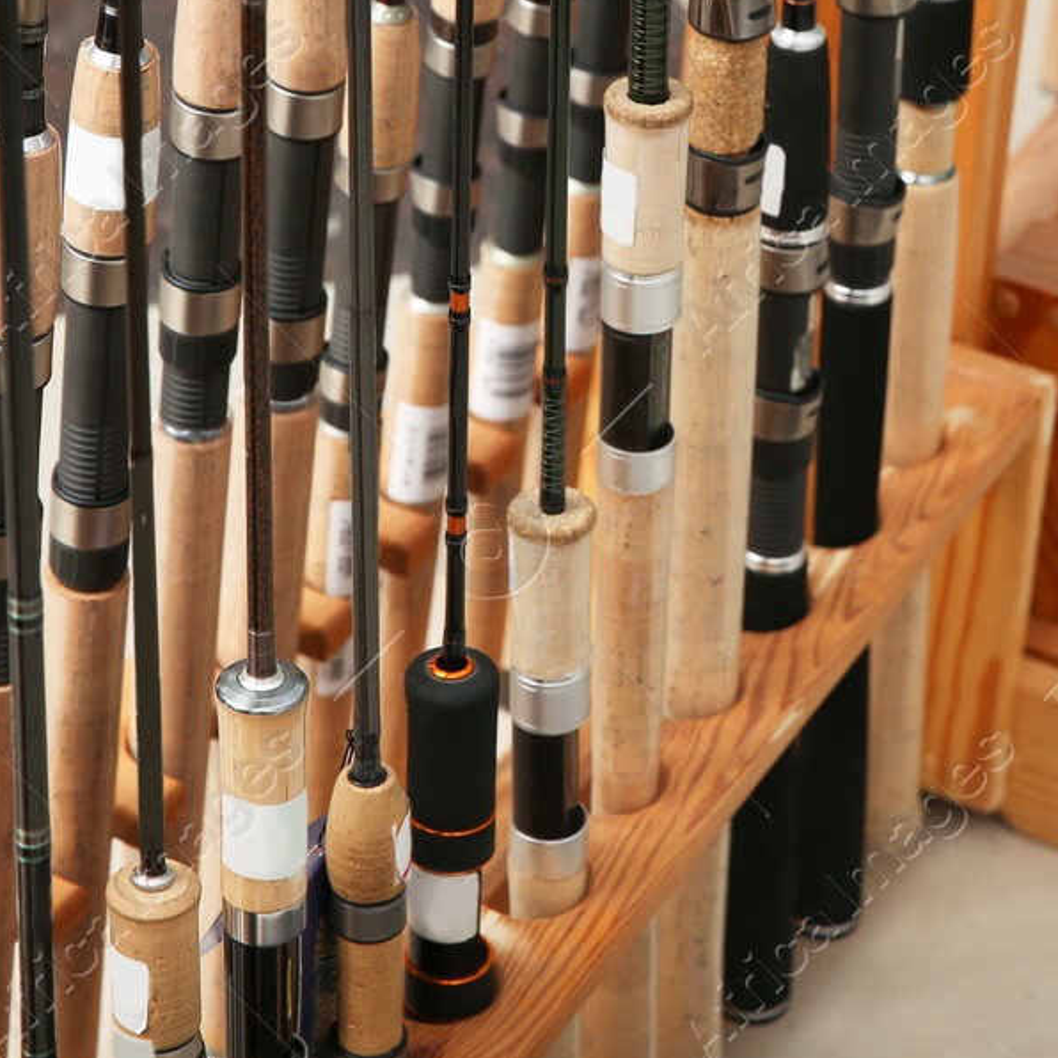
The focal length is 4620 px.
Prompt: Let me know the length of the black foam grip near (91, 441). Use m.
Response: approx. 0.10 m

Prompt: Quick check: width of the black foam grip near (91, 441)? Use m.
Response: approx. 0.02 m

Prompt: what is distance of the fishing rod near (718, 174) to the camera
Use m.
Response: approx. 1.66 m

